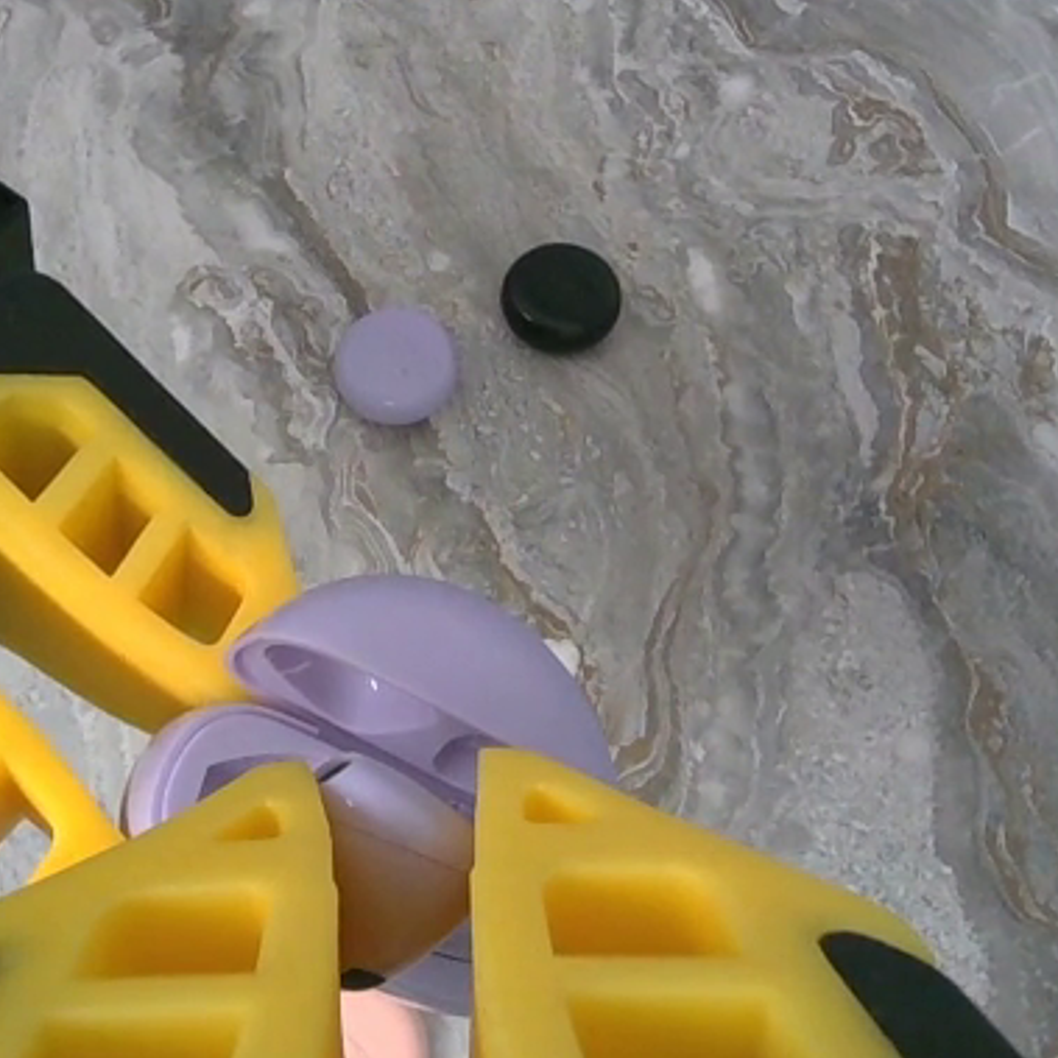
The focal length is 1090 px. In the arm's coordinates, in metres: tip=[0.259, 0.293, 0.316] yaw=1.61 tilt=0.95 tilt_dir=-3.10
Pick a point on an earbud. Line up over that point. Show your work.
Earbud: at (400, 852)
Going straight down, the gripper lands at: (401, 818)
Offset right in the image ≈ 0.000 m
Offset up in the image ≈ -0.004 m
Image right, in the arm's axes = (cos(yaw), sin(yaw)) = (cos(1.61), sin(1.61)) = (-0.039, 0.999)
Image up, in the arm's axes = (-sin(yaw), cos(yaw)) = (-0.999, -0.039)
Move = offset right * image right + offset up * image up = 0.000 * (-0.039, 0.999) + (-0.004) * (-0.999, -0.039) = (0.004, 0.000) m
New position = tip + move = (0.259, 0.293) + (0.004, 0.000) = (0.263, 0.293) m
Distance to move = sqrt(0.004^2 + 0.000^2) = 0.004 m
Lined up before moving (within 0.02 m)? 0.004 < 0.02, so yes
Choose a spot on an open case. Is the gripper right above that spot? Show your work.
Open case: at (414, 671)
Going straight down, the gripper lands at: (401, 818)
Offset right in the image ≈ 0.002 m
Offset up in the image ≈ 0.016 m
Image right, in the arm's axes = (cos(yaw), sin(yaw)) = (cos(1.61), sin(1.61)) = (-0.039, 0.999)
Image up, in the arm's axes = (-sin(yaw), cos(yaw)) = (-0.999, -0.039)
Move = offset right * image right + offset up * image up = 0.002 * (-0.039, 0.999) + 0.016 * (-0.999, -0.039) = (-0.016, 0.001) m
New position = tip + move = (0.259, 0.293) + (-0.016, 0.001) = (0.243, 0.294) m
Distance to move = sqrt((-0.016)^2 + 0.001^2) = 0.016 m
Lined up (within 0.02 m)? 0.016 < 0.02, so yes
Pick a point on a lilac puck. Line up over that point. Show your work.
Lilac puck: at (395, 364)
Going straight down, the gripper lands at: (401, 818)
Offset right in the image ≈ -0.001 m
Offset up in the image ≈ 0.211 m
Image right, in the arm's axes = (cos(yaw), sin(yaw)) = (cos(1.61), sin(1.61)) = (-0.039, 0.999)
Image up, in the arm's axes = (-sin(yaw), cos(yaw)) = (-0.999, -0.039)
Move = offset right * image right + offset up * image up = -0.001 * (-0.039, 0.999) + 0.211 * (-0.999, -0.039) = (-0.211, -0.009) m
New position = tip + move = (0.259, 0.293) + (-0.211, -0.009) = (0.048, 0.284) m
Distance to move = sqrt((-0.211)^2 + (-0.009)^2) = 0.211 m
Lined up before moving (within 0.02 m)? 0.211 >= 0.02, so no
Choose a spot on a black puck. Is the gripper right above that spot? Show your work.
Black puck: at (559, 297)
Going straight down, the gripper lands at: (401, 818)
Offset right in the image ≈ 0.067 m
Offset up in the image ≈ 0.240 m
Image right, in the arm's axes = (cos(yaw), sin(yaw)) = (cos(1.61), sin(1.61)) = (-0.039, 0.999)
Image up, in the arm's axes = (-sin(yaw), cos(yaw)) = (-0.999, -0.039)
Move = offset right * image right + offset up * image up = 0.067 * (-0.039, 0.999) + 0.240 * (-0.999, -0.039) = (-0.242, 0.058) m
New position = tip + move = (0.259, 0.293) + (-0.242, 0.058) = (0.017, 0.351) m
Distance to move = sqrt((-0.242)^2 + 0.058^2) = 0.249 m
Lined up (within 0.02 m)? 0.249 >= 0.02, so no
